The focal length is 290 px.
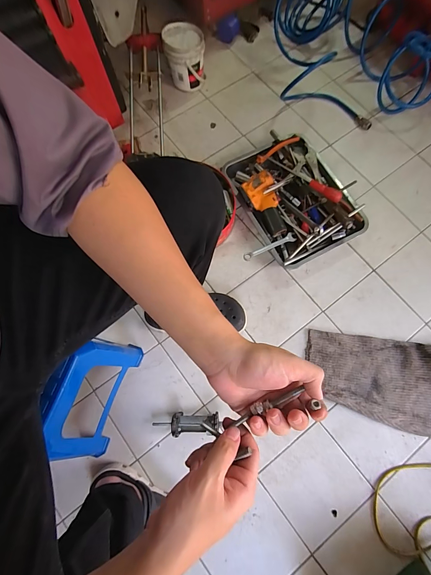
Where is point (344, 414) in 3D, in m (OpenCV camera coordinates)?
(0.323, 0.318, 0.662)

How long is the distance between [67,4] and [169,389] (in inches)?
33.15

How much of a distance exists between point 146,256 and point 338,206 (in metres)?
0.669

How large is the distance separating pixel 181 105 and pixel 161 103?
6.2 centimetres

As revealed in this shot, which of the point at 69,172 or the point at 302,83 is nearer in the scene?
the point at 69,172

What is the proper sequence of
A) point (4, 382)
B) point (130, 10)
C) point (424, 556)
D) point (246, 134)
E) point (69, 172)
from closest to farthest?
point (69, 172) < point (4, 382) < point (424, 556) < point (130, 10) < point (246, 134)

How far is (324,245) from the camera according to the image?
79.3 centimetres

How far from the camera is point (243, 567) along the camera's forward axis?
56.8cm

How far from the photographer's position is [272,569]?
56.1cm

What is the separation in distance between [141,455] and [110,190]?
634 mm

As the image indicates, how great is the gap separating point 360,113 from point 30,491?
1261 mm

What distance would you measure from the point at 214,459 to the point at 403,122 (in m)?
1.175

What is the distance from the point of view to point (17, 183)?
237 millimetres

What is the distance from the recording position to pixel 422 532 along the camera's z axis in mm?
564

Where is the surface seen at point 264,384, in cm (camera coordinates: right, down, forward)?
(4.6, 9.0, 25.2)

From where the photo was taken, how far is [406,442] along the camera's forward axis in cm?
63.4

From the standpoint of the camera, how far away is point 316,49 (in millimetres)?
1064

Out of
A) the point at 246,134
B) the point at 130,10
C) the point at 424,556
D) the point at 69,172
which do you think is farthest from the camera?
the point at 246,134

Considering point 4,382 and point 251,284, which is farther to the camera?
point 251,284

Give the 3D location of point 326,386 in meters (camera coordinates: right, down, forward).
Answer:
(0.281, 0.250, 0.675)

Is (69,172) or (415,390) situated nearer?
(69,172)

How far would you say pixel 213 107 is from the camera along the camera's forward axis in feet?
3.269

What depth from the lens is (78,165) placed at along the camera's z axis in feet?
0.838
